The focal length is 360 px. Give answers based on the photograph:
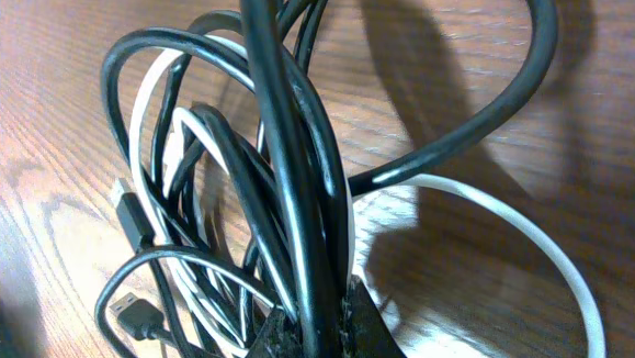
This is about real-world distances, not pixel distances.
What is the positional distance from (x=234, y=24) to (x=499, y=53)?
0.235 ft

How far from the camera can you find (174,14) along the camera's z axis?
163 millimetres

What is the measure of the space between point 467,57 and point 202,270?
11.5 centimetres

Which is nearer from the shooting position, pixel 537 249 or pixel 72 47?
pixel 537 249

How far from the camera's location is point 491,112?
0.080 meters

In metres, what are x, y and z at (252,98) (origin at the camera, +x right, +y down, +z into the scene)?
(-0.025, -0.031, 0.135)

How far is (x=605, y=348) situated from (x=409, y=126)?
6.7 cm

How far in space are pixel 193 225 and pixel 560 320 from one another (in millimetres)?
126

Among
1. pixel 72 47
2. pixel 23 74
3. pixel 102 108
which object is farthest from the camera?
pixel 23 74

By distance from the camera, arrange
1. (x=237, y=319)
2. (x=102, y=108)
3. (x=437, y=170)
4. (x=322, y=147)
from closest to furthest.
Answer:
(x=322, y=147), (x=437, y=170), (x=237, y=319), (x=102, y=108)

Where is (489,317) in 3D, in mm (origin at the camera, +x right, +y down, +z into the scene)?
(43, 35, 89)

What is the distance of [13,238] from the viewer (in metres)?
0.332

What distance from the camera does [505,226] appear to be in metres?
0.086

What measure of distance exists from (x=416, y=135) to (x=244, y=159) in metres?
0.047

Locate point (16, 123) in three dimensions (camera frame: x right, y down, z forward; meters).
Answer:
(-0.265, -0.049, 0.309)

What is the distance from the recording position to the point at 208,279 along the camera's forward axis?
0.133 m

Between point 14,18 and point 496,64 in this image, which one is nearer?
point 496,64

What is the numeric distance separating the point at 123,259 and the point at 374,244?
0.162 metres

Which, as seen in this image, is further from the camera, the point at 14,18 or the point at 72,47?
the point at 14,18

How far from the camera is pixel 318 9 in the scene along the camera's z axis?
0.110 meters

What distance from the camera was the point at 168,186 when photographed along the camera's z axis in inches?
5.44

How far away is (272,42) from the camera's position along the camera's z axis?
0.203ft

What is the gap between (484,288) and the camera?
8.9cm
